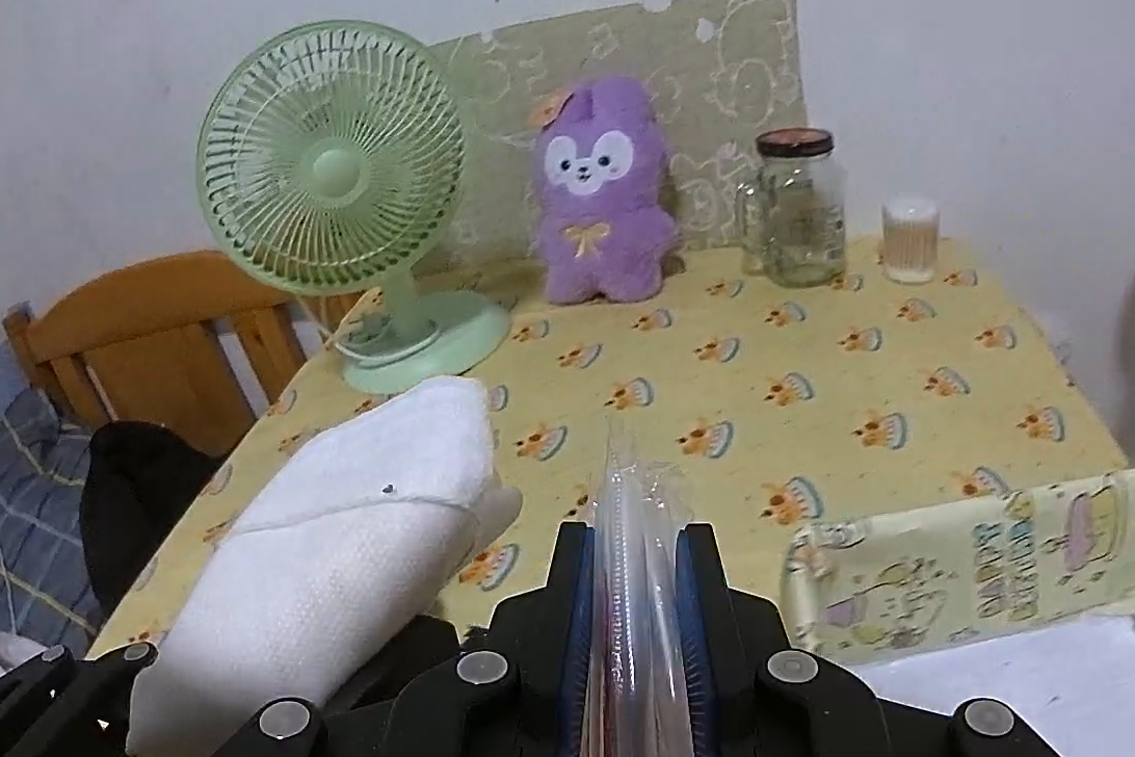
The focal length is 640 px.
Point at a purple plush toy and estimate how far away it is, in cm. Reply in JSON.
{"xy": [600, 151], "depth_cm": 57.9}
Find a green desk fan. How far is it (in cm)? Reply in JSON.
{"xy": [335, 141], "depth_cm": 39.6}
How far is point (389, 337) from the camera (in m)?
0.583
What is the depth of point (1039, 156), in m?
0.582
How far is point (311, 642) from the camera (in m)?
0.094
